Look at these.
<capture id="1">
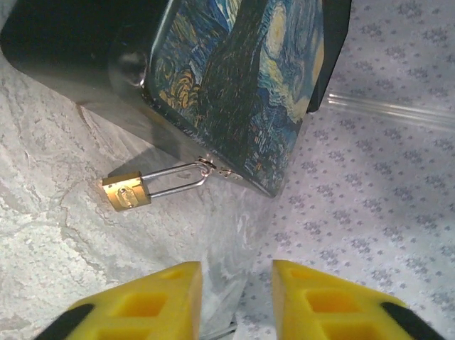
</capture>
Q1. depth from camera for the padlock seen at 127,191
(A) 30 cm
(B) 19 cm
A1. B

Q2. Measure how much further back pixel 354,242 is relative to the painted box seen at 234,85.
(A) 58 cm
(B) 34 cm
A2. A

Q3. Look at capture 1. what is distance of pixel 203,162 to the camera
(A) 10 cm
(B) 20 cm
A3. B

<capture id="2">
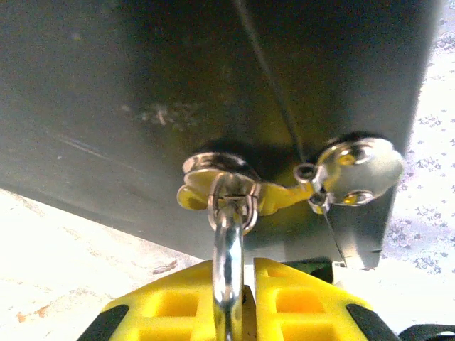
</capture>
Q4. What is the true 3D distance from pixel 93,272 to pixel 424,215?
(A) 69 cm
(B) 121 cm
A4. A

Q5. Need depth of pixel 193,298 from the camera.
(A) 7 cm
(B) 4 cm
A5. A

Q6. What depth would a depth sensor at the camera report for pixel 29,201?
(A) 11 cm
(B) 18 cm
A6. A

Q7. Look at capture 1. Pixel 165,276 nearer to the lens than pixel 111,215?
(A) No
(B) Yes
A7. B

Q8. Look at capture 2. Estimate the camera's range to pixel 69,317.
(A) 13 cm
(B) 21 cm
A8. A

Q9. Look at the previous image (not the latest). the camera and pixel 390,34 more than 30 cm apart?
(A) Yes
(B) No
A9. A

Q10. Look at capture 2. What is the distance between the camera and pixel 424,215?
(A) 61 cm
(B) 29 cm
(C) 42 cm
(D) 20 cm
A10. A

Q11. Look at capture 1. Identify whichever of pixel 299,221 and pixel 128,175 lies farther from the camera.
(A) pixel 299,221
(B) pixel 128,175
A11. A

